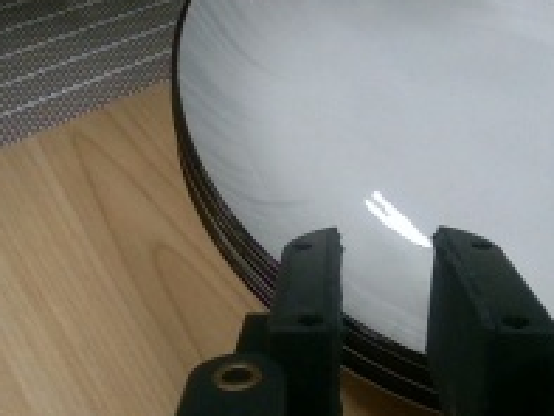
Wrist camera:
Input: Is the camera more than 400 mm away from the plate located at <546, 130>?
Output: no
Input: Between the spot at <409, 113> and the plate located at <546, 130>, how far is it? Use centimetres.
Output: about 4.6 cm
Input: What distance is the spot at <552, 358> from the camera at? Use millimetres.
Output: about 71 mm
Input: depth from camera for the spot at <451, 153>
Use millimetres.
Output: about 189 mm
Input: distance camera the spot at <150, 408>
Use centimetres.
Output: about 14.4 cm
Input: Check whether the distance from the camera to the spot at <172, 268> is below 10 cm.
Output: no
